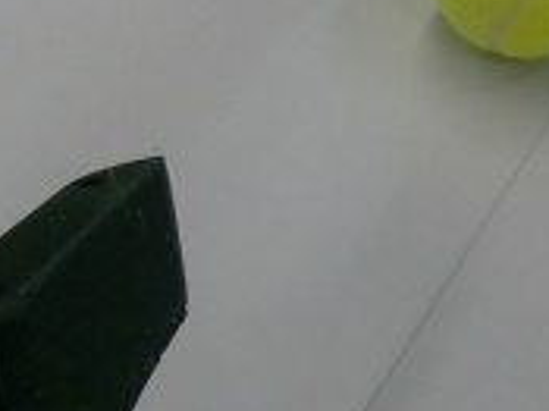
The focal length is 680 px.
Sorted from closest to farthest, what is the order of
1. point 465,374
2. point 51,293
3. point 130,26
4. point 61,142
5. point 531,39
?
point 51,293, point 465,374, point 531,39, point 61,142, point 130,26

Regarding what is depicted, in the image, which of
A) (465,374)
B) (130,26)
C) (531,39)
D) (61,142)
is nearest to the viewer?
(465,374)

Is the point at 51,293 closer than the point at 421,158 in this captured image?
Yes

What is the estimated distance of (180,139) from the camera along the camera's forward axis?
23.3 cm

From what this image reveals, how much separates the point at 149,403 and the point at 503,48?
0.15m

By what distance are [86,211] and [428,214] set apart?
0.14 meters

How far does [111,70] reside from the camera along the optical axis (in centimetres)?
25.2

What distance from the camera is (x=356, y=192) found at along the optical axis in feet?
0.71

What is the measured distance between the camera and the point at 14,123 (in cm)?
24.2

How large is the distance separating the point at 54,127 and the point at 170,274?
15.5 cm

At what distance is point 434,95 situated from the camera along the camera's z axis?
0.23 metres

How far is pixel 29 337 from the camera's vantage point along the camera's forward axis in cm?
7.1

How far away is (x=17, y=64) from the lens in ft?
0.84

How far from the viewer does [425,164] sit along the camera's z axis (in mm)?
220

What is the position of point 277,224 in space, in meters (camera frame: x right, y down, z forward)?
(0.002, 0.006, 0.213)

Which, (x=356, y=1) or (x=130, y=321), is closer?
(x=130, y=321)

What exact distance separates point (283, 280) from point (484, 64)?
11.1 centimetres

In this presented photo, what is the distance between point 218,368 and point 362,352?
0.04m

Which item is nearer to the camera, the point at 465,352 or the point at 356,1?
the point at 465,352

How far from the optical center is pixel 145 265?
3.63 inches

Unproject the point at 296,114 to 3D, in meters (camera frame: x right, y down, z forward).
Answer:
(0.009, -0.030, 0.235)

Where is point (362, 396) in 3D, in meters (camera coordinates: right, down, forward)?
(0.024, 0.052, 0.181)
